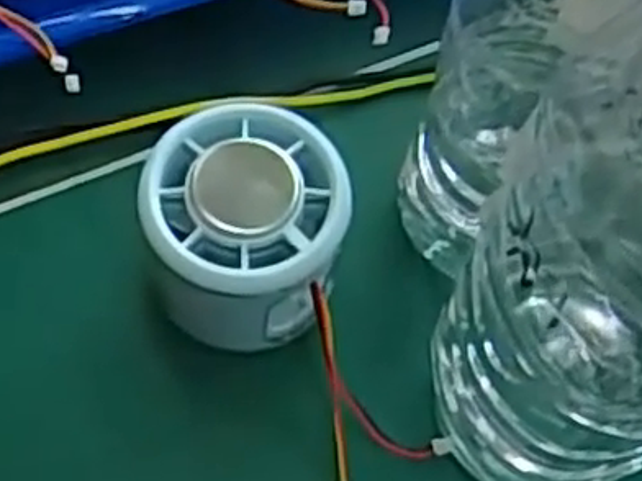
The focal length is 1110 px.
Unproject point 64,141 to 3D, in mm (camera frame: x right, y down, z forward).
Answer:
(-85, -33, 363)

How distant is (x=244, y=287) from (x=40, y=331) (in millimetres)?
99

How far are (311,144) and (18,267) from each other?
11.3cm

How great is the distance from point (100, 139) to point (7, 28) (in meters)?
0.05

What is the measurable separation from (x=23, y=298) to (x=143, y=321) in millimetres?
40

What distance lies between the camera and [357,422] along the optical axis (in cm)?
32.3

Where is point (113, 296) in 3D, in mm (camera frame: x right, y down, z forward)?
(-68, 19, 360)

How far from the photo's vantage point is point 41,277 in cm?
35.8

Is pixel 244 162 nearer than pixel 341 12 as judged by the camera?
Yes

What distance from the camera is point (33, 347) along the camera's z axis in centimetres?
35.6

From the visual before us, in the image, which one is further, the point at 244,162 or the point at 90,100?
the point at 90,100

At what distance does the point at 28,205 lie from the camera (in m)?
0.35

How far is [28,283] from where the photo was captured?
357mm

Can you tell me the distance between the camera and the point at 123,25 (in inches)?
14.18

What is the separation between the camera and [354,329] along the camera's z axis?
0.35 m

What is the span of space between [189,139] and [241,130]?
0.01 metres

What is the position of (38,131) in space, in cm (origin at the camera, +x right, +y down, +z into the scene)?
(-9.3, -3.6, 36.0)

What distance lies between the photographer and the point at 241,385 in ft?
1.13

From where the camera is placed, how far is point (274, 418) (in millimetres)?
337

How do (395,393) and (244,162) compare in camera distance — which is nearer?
(244,162)

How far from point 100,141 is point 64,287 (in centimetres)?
4.9
